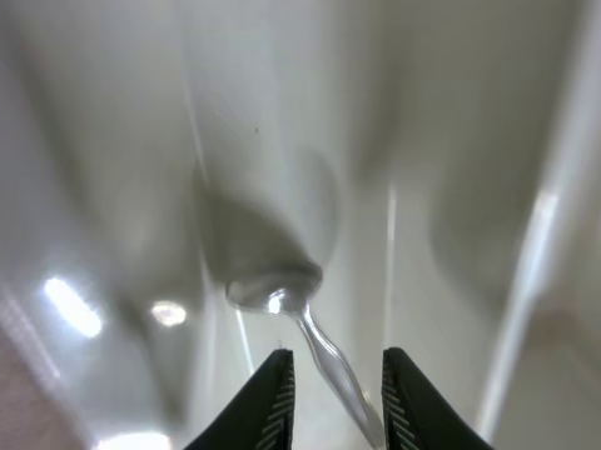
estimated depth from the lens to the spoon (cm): 13
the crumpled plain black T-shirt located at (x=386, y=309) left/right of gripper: Can't see any crumpled plain black T-shirt.
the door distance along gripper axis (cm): Not in this picture.
